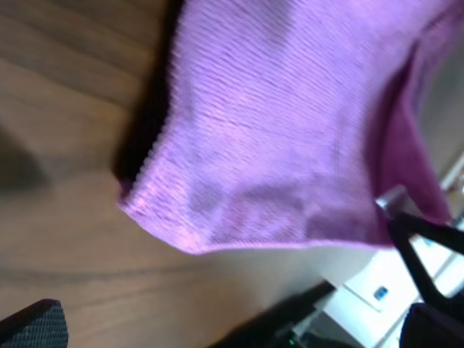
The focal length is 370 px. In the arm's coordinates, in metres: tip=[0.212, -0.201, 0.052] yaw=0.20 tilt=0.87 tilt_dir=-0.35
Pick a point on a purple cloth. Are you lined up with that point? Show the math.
Purple cloth: pixel (303, 59)
Going straight down, the gripper lands at: (90, 185)
Error right in the picture ≈ 0.099 m
Error up in the picture ≈ 0.011 m
Picture right, in the arm's axes = (cos(yaw), sin(yaw)) = (cos(0.20), sin(0.20)) = (0.980, 0.199)
Picture up, in the arm's axes = (-sin(yaw), cos(yaw)) = (-0.199, 0.980)
Move = error right × picture right + error up × picture up = 0.099 × (0.980, 0.199) + 0.011 × (-0.199, 0.980) = (0.095, 0.030) m
New position = tip + move = (0.212, -0.201) + (0.095, 0.030) = (0.307, -0.171) m
Length of the move = √(0.095² + 0.030²) = 0.100 m
Lined up (within 0.02 m)? 0.100 ≥ 0.02, so no
